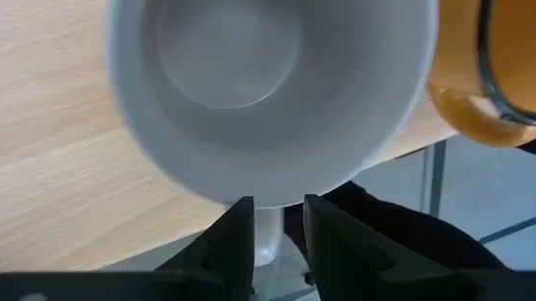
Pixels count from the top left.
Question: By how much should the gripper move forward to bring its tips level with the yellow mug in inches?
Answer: 0.8 inches.

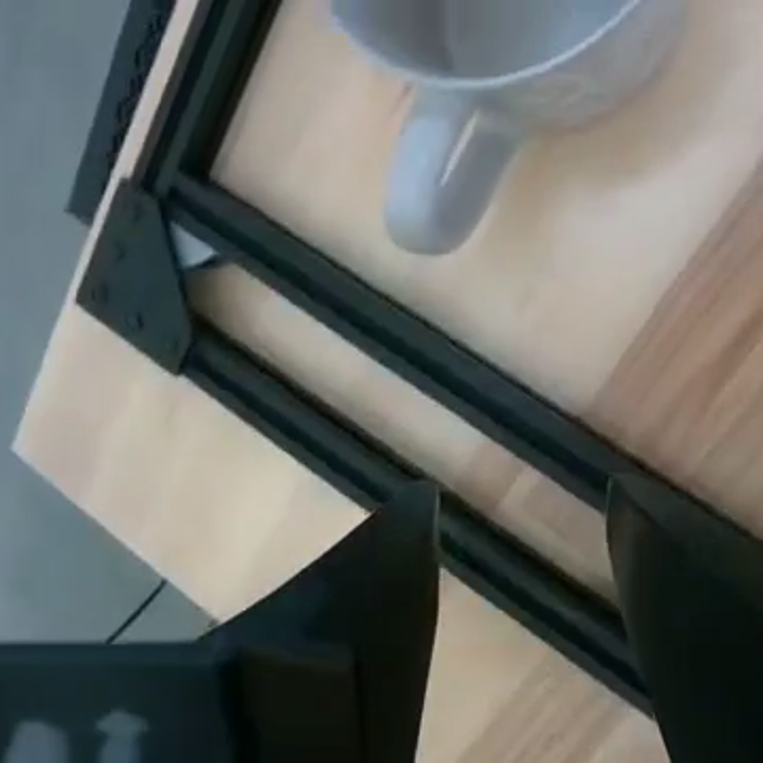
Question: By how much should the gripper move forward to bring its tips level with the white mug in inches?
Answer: 3.2 inches.

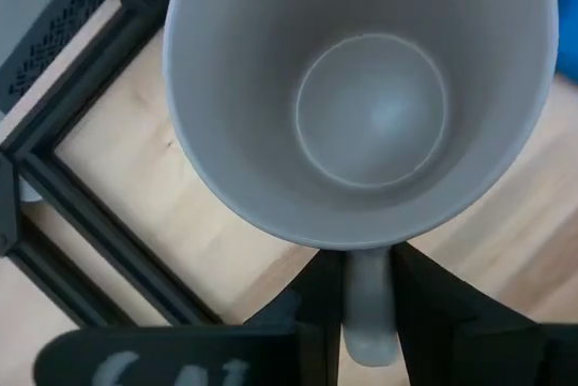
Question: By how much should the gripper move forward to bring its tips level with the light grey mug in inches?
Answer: 1.2 inches.

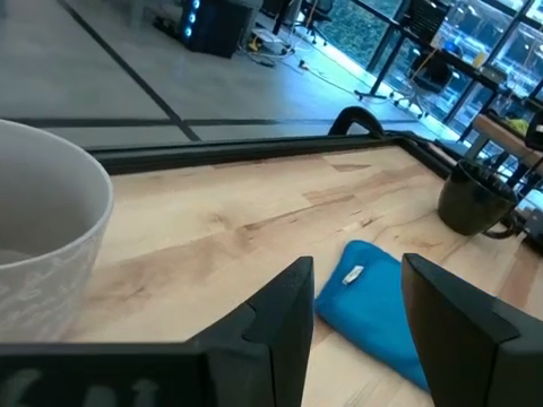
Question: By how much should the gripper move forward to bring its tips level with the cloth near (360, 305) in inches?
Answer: 7.0 inches.

